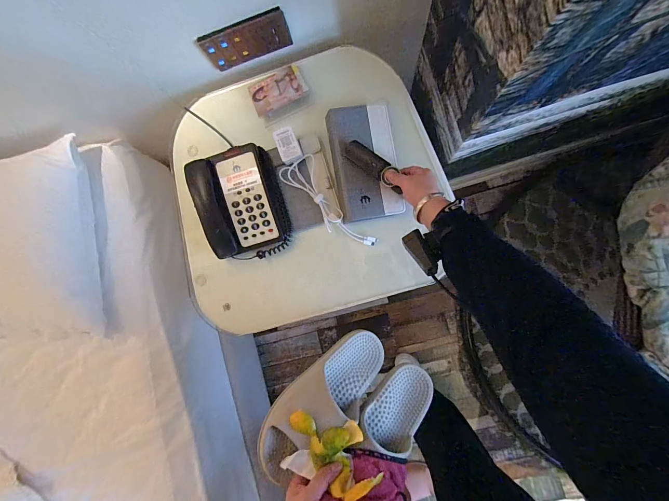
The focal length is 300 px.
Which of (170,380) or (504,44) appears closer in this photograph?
(504,44)

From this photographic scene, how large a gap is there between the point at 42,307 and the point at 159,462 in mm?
464

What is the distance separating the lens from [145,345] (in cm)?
72.2

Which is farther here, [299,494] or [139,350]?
[139,350]

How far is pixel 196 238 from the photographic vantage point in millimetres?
668

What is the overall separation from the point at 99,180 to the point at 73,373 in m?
0.49

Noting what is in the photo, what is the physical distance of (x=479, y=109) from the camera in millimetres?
569

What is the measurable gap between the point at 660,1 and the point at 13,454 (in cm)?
149.6

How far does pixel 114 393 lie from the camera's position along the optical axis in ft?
2.41

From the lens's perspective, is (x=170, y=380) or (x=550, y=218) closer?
(x=170, y=380)

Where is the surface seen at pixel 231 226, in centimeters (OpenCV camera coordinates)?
(-21.4, -4.9, 63.4)

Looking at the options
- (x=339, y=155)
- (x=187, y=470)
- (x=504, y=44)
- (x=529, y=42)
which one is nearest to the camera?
(x=529, y=42)

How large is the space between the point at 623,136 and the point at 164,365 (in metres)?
1.31

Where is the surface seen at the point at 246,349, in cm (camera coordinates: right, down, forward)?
(-29.8, 33.9, 103.8)

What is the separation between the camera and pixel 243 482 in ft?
2.85

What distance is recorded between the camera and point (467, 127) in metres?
0.65

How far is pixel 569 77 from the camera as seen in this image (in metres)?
0.51

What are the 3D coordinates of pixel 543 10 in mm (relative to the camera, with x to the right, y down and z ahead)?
(242, -280, 354)

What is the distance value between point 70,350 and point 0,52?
2.138 ft

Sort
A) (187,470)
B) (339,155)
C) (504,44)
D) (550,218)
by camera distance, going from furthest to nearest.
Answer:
1. (550,218)
2. (187,470)
3. (339,155)
4. (504,44)

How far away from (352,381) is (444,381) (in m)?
0.75

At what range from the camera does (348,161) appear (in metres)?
0.60

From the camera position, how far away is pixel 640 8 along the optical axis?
370mm
